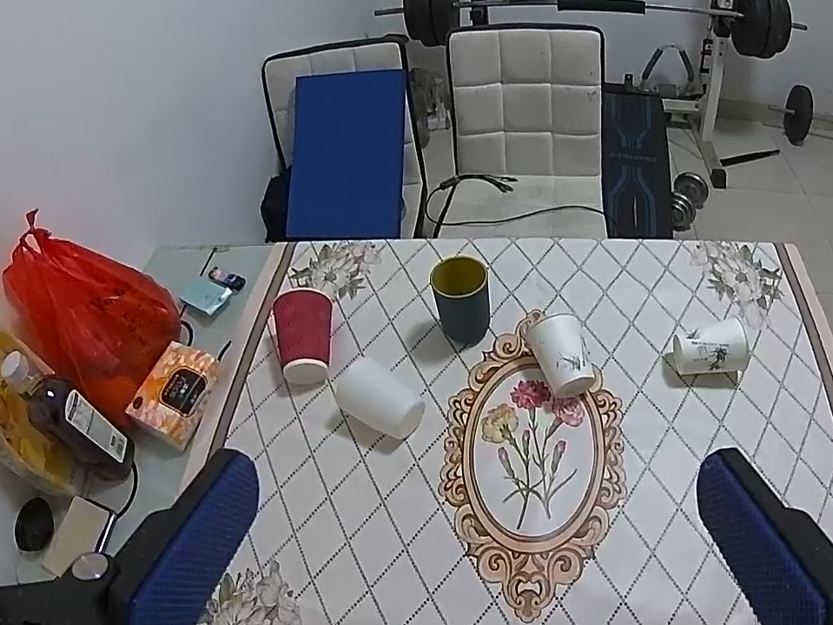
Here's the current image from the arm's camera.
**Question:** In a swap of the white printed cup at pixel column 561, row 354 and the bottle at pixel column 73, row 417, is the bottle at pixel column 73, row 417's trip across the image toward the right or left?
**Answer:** right

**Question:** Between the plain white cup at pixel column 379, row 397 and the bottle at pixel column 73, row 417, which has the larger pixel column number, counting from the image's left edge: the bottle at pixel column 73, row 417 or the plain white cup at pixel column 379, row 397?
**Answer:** the plain white cup

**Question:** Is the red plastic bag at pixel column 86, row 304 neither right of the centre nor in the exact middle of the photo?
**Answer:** yes

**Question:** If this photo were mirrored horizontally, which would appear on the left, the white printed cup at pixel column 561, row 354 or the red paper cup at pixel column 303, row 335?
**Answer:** the white printed cup

